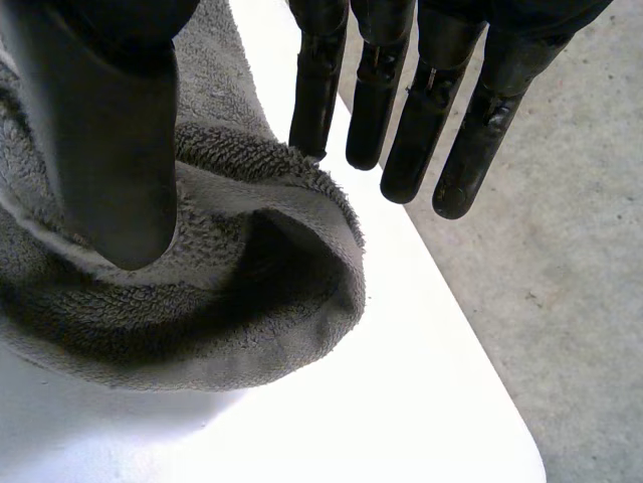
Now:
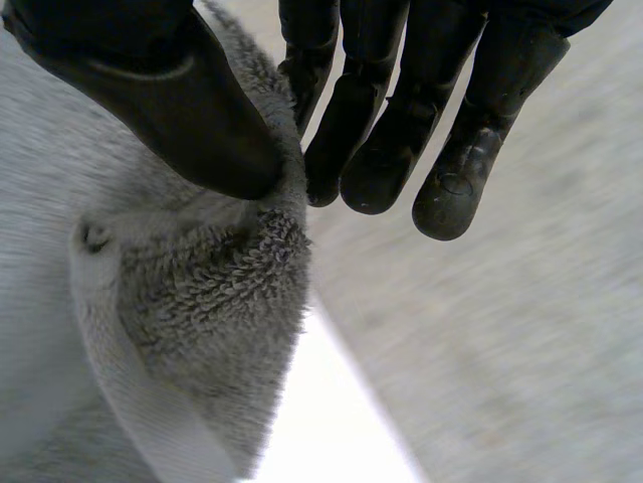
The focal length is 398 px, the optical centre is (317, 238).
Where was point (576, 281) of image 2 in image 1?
out of view
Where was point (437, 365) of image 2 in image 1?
[504, 238]
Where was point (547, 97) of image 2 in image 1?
out of view
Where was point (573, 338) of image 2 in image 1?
[638, 214]
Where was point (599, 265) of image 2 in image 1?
out of view
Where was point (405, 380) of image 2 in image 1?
[471, 251]
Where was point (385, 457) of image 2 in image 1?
[450, 310]
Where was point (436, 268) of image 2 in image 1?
[514, 149]
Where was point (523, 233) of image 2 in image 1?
[607, 117]
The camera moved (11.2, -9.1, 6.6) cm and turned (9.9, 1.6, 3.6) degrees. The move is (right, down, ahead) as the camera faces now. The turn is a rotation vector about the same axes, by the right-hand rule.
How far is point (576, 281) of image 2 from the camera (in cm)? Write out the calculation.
Same point in image 1: out of view, so can't triangulate
Estimated depth ≈ 49.1 cm
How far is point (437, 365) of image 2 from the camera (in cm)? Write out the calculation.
Same point in image 1: (504, 238)
Lens distortion: small
Without the rotation = (504, 238) rotated by (-9.9, -1.6, -3.6) degrees = (495, 295)
Disparity in y = 295 - 365 = -70 px
Pixels from centre = 295 - 238 = 57 px
Depth = (focal length × move down - pixels from centre × move ahead) / disparity = (398 × (-9.1) - 57 × 6.6) / (-70) = (-3621.8 - 376.2) / (-70) = -3998 / (-70) = 57.1 cm
